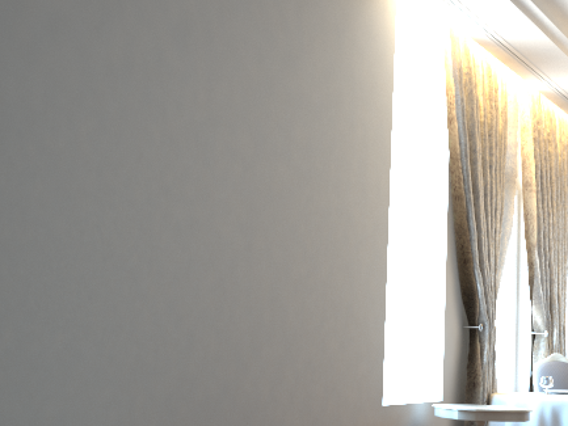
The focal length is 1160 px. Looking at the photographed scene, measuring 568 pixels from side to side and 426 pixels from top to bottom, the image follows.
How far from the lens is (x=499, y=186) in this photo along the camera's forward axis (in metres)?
11.4

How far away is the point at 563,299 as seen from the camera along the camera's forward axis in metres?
13.2

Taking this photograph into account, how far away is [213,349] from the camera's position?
6.93 metres

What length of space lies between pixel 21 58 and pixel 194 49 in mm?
1519

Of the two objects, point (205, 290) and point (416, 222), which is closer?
point (205, 290)

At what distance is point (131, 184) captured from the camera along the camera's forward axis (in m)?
6.22

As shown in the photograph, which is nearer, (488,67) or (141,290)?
(141,290)

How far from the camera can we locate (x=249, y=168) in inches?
289

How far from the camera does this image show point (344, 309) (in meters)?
8.57

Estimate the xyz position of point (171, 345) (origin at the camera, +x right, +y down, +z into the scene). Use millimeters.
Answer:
(-624, 734, 6538)

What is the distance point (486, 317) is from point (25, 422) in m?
6.17

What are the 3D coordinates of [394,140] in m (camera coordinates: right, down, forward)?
(1.04, -0.68, 10.90)

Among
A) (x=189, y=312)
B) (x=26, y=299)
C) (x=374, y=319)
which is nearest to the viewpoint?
(x=26, y=299)

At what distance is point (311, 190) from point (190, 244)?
1594mm

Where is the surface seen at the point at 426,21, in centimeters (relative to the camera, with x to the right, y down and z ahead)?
(126, -169, 1017)

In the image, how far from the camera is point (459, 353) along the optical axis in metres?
10.8

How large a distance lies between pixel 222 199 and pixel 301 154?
1.10 metres

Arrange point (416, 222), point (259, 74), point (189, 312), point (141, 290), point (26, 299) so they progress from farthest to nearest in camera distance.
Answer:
point (416, 222)
point (259, 74)
point (189, 312)
point (141, 290)
point (26, 299)

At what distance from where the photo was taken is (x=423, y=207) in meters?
10.7

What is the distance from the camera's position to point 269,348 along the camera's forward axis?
755 cm

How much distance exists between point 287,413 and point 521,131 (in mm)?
5937

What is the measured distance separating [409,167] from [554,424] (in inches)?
104

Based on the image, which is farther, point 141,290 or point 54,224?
point 141,290
